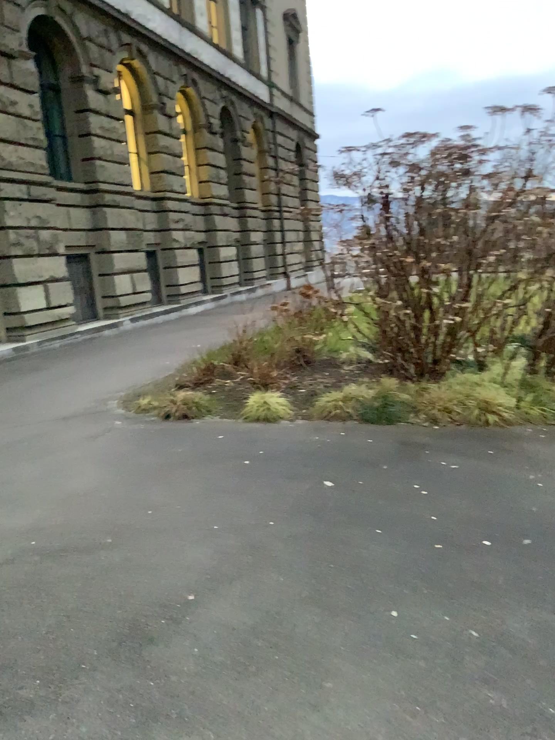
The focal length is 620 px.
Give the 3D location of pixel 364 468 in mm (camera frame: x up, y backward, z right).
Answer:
(-736, -4258, 609)

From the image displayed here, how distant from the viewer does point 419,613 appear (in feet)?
8.55

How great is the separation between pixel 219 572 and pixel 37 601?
85cm

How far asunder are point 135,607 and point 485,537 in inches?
70.6

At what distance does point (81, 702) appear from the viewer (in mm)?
2197

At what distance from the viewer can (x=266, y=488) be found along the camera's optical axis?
4.01m

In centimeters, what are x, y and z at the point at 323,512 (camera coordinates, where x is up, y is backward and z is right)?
(-88, -362, 28)

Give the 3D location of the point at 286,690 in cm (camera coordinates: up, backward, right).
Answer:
(-117, -218, 4)

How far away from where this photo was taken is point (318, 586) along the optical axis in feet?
9.31

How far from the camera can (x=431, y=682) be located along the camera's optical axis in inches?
86.5

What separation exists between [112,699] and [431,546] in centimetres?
170

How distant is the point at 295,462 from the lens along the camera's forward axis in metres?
4.44

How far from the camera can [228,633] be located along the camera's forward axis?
2.53 metres

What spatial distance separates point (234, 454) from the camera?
470 centimetres

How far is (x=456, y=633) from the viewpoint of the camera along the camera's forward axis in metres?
2.46

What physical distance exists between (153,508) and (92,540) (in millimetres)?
468

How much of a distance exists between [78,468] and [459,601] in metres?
3.01
